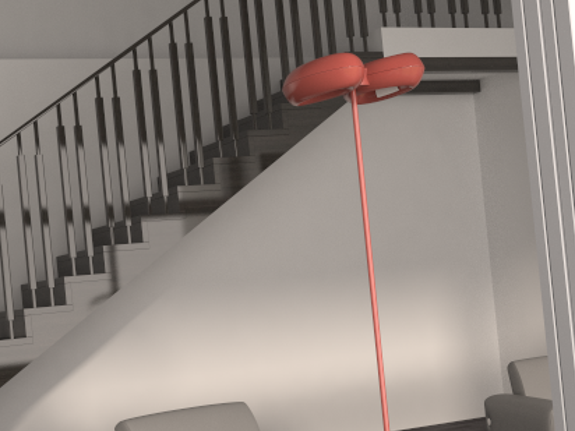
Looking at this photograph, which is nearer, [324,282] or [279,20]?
[279,20]

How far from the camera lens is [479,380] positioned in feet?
33.6

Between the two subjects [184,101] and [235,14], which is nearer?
[184,101]

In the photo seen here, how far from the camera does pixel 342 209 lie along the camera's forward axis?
9802 millimetres

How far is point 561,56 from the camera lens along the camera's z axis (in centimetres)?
224

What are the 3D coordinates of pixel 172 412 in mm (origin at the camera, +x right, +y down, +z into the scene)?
(-501, 856, 5330)

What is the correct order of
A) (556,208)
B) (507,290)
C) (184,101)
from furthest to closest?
(507,290) → (184,101) → (556,208)

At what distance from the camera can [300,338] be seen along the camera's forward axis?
31.2ft

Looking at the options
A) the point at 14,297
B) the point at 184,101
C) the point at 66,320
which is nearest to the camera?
the point at 66,320

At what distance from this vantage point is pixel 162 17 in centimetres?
1035

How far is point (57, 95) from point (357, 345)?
3037 millimetres

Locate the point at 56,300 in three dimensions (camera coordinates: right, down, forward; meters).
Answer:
(-1.47, 0.54, 7.82)

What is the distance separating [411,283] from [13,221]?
10.8 feet

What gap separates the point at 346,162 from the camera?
32.4ft

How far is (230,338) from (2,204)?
2382mm

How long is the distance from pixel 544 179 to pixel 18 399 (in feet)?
22.0

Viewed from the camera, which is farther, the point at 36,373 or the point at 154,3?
the point at 154,3

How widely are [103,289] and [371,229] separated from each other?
9.31ft

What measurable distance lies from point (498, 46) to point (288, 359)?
284 cm

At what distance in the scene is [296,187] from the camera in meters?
9.63

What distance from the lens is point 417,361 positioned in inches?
393

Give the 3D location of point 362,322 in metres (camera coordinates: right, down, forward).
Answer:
(0.59, 0.85, 9.78)

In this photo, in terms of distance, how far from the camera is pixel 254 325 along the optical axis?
934 centimetres
